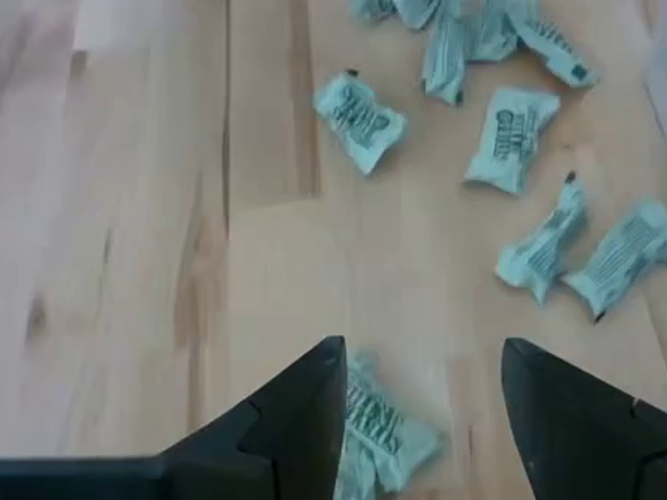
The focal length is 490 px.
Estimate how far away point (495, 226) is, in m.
0.216
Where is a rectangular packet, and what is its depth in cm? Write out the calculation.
Pixel: (522, 110)
Endpoints: (483, 129), (537, 146)
Apparent span = sqrt((537 - 483)**2 + (146 - 129)**2) = 57 px
Physical span ~ 2.6 cm
Distance from the camera = focal length * physical span / apparent span = 490 * 2.6 / 57 = 22.4 cm
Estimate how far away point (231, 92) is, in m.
0.249
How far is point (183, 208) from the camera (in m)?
0.225
